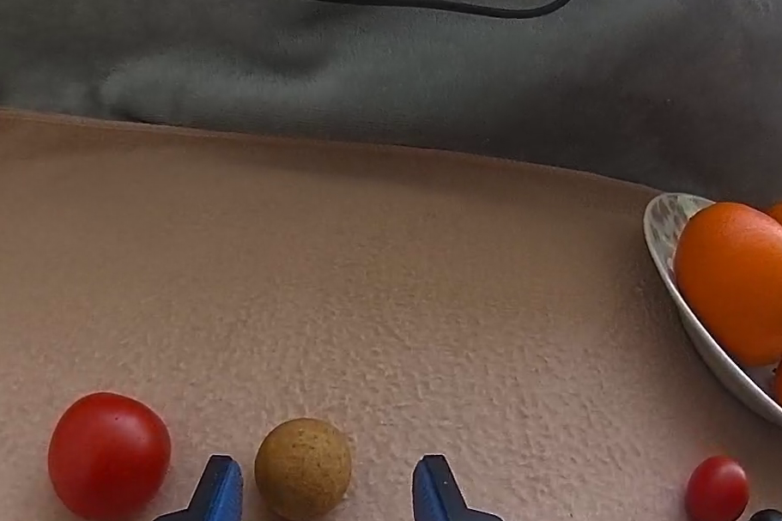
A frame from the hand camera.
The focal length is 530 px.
| which nearer the tomato at <110, 466> vs the peach blanket at <338, 296> | The tomato |
| grip width for the longan at <303, 468> | 24 mm |
| 3D distance between the tomato at <110, 466> and the longan at <303, 468> | 46 mm |
| the longan at <303, 468> z distance from camera | 122 mm |
